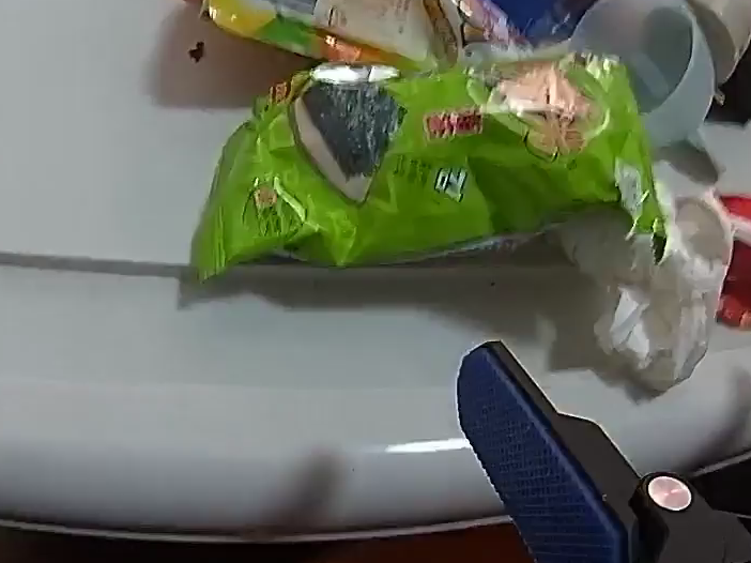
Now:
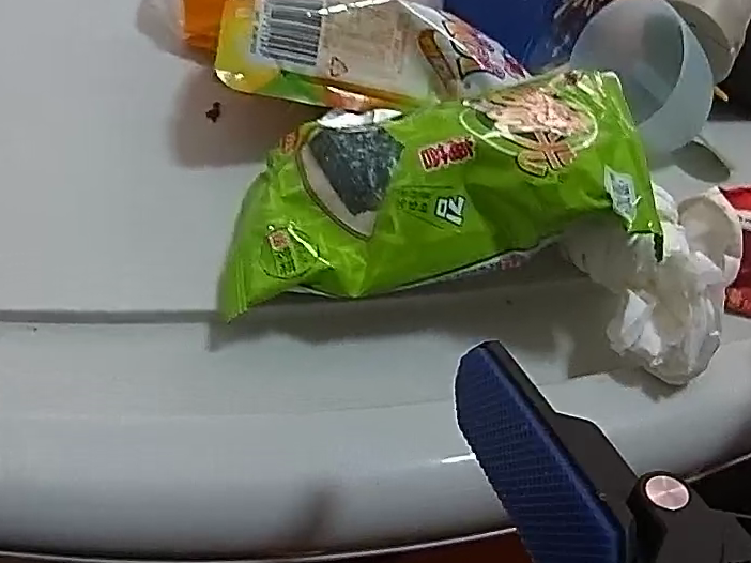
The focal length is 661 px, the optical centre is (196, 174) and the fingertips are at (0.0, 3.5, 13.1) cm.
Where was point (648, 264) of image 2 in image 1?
[644, 264]
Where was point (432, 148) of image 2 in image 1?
[438, 116]
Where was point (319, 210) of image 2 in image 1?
[310, 168]
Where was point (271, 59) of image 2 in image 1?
[268, 2]
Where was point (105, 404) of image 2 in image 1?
[67, 359]
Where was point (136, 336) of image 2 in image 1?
[101, 287]
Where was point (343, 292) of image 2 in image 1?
[329, 259]
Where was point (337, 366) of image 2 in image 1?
[315, 336]
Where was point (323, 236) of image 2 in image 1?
[312, 197]
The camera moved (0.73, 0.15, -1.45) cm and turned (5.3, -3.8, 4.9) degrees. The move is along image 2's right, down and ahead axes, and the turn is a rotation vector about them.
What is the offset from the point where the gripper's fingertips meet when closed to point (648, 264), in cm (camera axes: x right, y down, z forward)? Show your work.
Same point in image 1: (644, 264)
Lens distortion: significant, but it mostly cancels in the depth
Without the rotation = (644, 264) rotated by (-5.3, 3.8, -4.9) degrees = (728, 290)
Disparity in x = 728 - 648 = 80 px
Pixels from centre = 728 - 196 = 532 px
Depth = (focal length * move right - pixels from centre * move ahead) / disparity = (661 * 0.73 - 532 * (-1.45)) / 80 = (482.53 - (-771.4)) / 80 = 1253.93 / 80 = 15.7 cm
Right of the camera ≈ 13.0 cm
Down from the camera ≈ 2.6 cm
From the fingertips = (right, down, depth) - fingertips = (13.0, 2.6, 15.7) - (0.0, 3.5, 13.1) = (13.0, -0.9, 2.6) cm
Between the fingers? no
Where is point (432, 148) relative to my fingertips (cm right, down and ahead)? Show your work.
Same point in image 1: (438, 116)
Lens distortion: small
Without the rotation = (438, 116) rotated by (-5.3, 3.8, -4.9) degrees = (484, 154)
Disparity in x = 484 - 432 = 52 px
Pixels from centre = 484 - 196 = 288 px
Depth = (focal length * move right - pixels from centre * move ahead) / disparity = (661 * 0.73 - 288 * (-1.45)) / 52 = (482.53 - (-417.6)) / 52 = 900.13 / 52 = 17.3 cm
Right of the camera ≈ 6.5 cm
Down from the camera ≈ -0.7 cm
From the fingertips = (right, down, depth) - fingertips = (6.5, -0.7, 17.3) - (0.0, 3.5, 13.1) = (6.5, -4.2, 4.2) cm
Between the fingers? no
